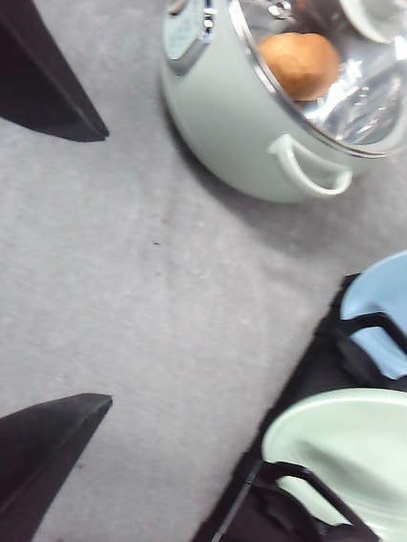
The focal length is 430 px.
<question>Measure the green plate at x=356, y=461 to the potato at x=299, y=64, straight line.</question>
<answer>36.6 cm.</answer>
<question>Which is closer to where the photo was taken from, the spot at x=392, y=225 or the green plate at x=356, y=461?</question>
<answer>The green plate at x=356, y=461.</answer>
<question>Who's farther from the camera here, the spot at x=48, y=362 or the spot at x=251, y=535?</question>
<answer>The spot at x=251, y=535.</answer>
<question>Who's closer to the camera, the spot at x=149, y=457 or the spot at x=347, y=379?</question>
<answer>The spot at x=149, y=457.</answer>
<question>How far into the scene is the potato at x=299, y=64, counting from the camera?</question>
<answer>40.7 cm.</answer>
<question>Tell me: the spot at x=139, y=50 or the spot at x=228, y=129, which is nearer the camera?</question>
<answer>The spot at x=228, y=129.</answer>
